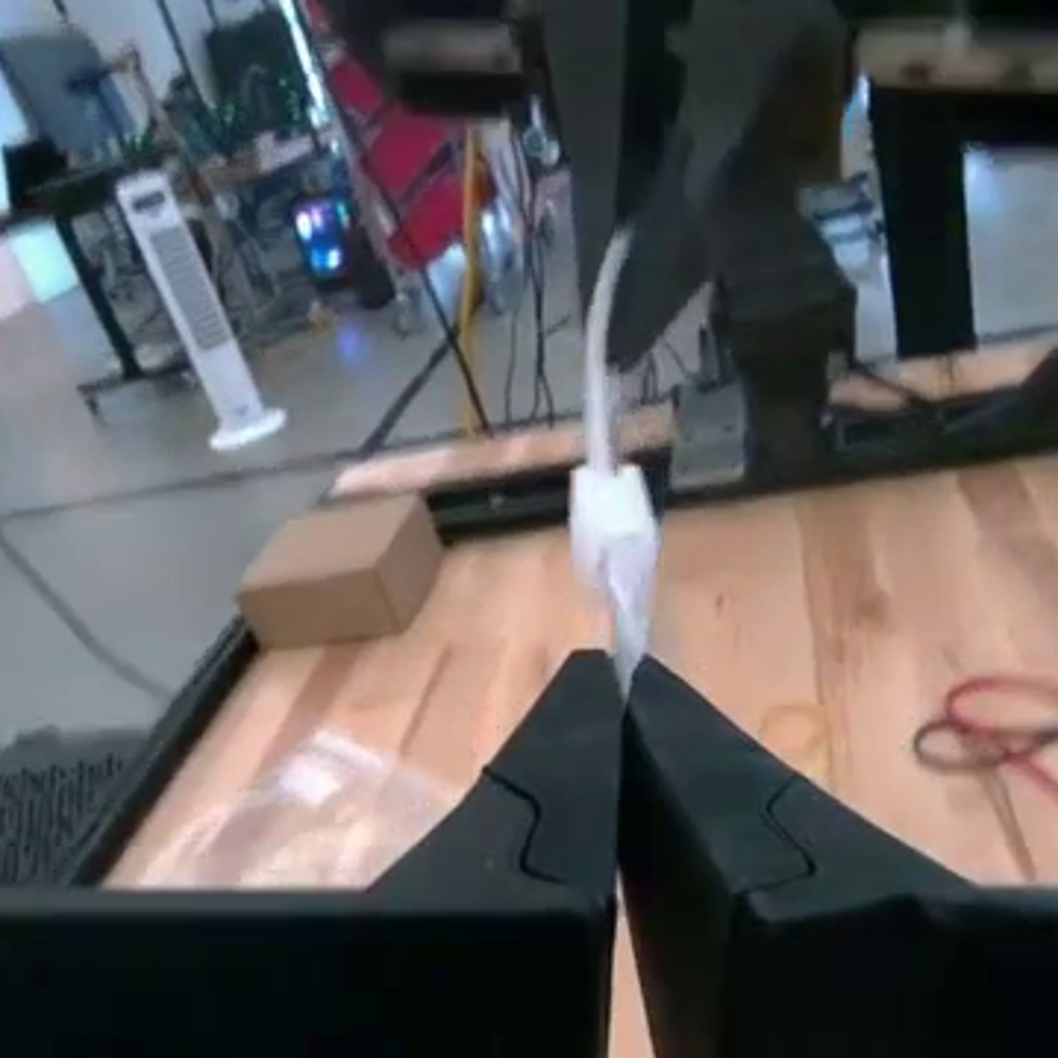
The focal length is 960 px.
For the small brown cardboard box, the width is 13 cm.
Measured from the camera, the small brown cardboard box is 61 cm away.
